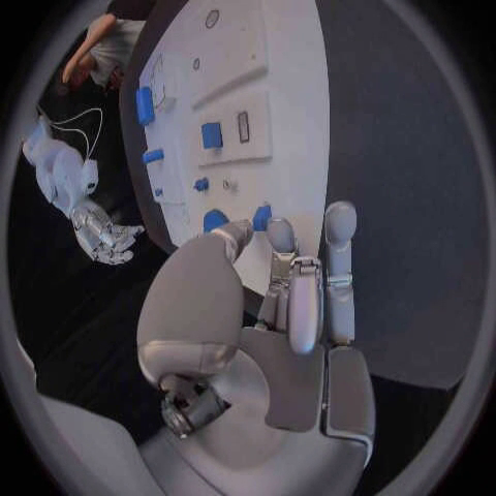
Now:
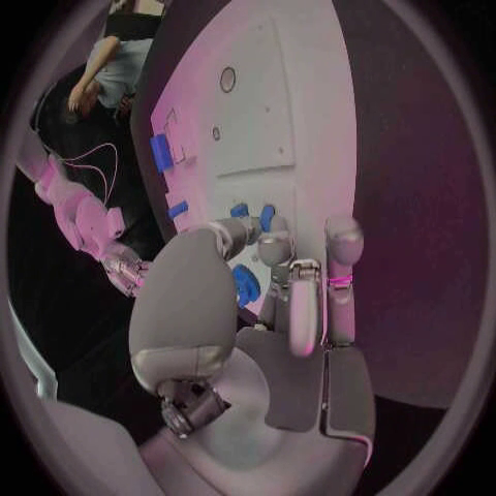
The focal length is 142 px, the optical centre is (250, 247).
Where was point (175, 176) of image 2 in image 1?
[154, 128]
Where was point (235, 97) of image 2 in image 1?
[216, 29]
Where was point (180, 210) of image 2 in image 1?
[155, 157]
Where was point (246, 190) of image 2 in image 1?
[219, 110]
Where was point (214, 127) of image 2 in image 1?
[195, 59]
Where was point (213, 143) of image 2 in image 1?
[193, 74]
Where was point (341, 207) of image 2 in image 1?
[316, 100]
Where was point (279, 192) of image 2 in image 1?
[251, 99]
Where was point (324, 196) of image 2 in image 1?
[298, 93]
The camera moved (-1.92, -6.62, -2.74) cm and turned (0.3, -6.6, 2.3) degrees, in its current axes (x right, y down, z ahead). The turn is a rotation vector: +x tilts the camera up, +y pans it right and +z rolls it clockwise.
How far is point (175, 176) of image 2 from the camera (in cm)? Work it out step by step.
In image 1: (154, 128)
Lens distortion: too large to triangulate
Estimated depth ≈ 26.3 cm
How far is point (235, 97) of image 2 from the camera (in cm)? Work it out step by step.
In image 1: (216, 29)
Lens distortion: too large to triangulate
Estimated depth ≈ 10.7 cm
